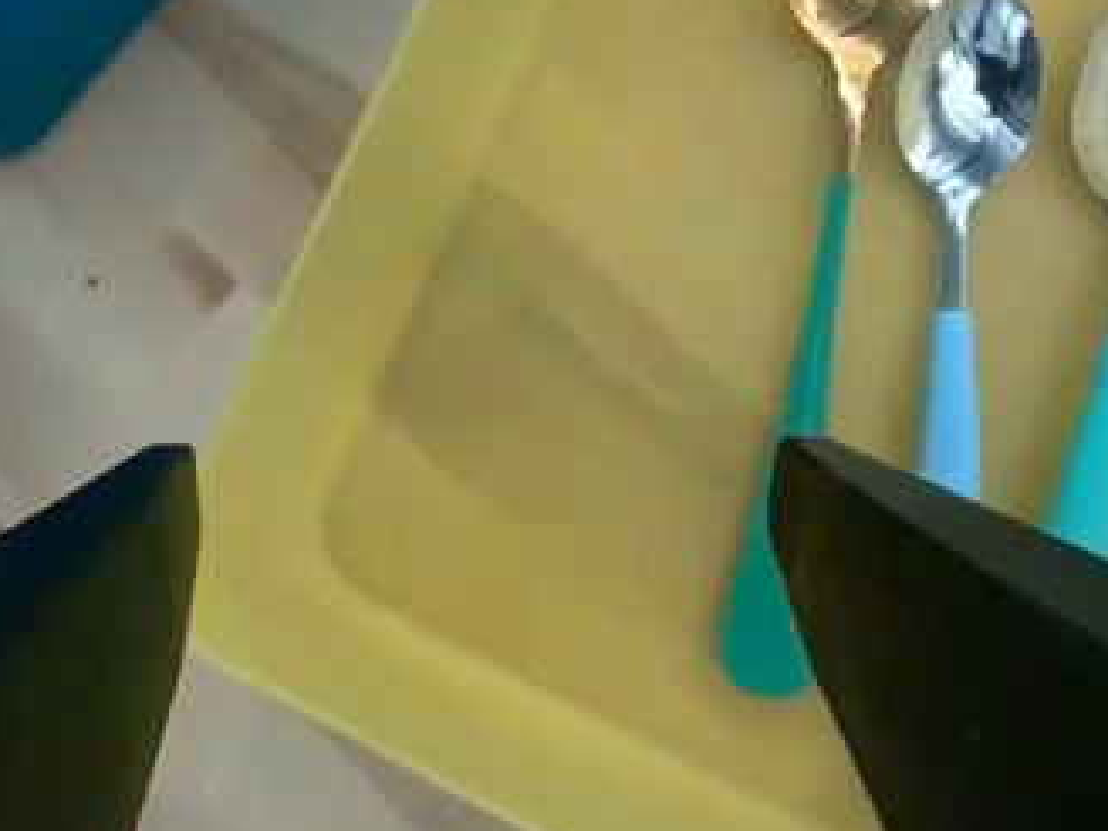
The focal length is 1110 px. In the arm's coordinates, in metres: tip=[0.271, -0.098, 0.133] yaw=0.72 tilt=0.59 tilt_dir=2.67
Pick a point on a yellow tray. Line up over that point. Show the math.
Yellow tray: at (511, 390)
Where the gripper would land: (614, 513)
Error right in the image: about -0.023 m
Error up in the image: about 0.028 m
Image right, in the arm's axes = (cos(yaw), sin(yaw)) = (cos(0.72), sin(0.72)) = (0.752, 0.659)
Image up, in the arm's axes = (-sin(yaw), cos(yaw)) = (-0.659, 0.752)
Move = error right * image right + error up * image up = -0.023 * (0.752, 0.659) + 0.028 * (-0.659, 0.752) = (-0.036, 0.006) m
Goal = tip + move = (0.271, -0.098) + (-0.036, 0.006) = (0.235, -0.092) m
Distance to move = sqrt((-0.036)^2 + 0.006^2) = 0.036 m
Lined up before moving (within 0.02 m)? 0.036 >= 0.02, so no
